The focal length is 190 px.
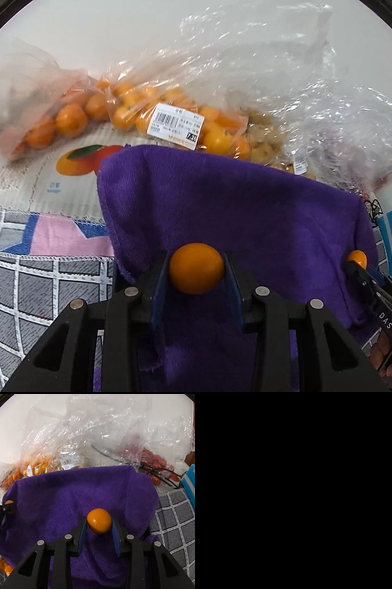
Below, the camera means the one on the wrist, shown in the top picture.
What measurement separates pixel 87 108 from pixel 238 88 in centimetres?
17.5

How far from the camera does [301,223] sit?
0.608 ft

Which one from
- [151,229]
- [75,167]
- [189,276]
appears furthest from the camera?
[75,167]

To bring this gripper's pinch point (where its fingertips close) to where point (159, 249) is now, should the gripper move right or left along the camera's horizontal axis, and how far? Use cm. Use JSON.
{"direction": "left", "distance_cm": 2.7}

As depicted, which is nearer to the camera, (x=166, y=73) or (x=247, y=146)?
(x=166, y=73)

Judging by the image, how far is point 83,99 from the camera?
170 millimetres

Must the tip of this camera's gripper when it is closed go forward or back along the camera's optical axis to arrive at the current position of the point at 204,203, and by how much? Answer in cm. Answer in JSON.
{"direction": "forward", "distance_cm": 3.1}

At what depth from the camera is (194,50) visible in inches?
5.60

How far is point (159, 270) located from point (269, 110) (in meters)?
0.213

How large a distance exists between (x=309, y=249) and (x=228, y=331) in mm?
125

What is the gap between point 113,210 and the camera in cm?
10.2

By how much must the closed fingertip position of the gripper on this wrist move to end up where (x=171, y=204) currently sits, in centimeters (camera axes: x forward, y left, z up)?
(2.1, 2.0, 3.8)

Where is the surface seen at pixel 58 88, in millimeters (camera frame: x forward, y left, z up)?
(117, 129, 106)

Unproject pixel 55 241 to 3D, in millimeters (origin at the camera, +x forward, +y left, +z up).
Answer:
(114, 112, -34)

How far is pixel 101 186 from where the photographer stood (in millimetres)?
111

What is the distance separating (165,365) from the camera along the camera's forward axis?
86 mm

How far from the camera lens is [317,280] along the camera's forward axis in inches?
5.99

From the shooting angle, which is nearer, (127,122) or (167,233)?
(167,233)

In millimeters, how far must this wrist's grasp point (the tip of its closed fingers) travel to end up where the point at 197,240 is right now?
19

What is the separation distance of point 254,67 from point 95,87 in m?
0.191

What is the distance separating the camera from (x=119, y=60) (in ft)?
0.562

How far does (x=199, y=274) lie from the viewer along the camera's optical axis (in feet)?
0.320

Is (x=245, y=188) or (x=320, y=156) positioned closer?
(x=245, y=188)

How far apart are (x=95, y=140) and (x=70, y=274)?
14.3cm

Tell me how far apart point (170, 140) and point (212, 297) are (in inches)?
5.88

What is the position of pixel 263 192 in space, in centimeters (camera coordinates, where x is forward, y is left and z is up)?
(17.4, -6.6, 0.4)

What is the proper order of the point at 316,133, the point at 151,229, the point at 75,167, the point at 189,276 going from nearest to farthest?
1. the point at 189,276
2. the point at 151,229
3. the point at 75,167
4. the point at 316,133
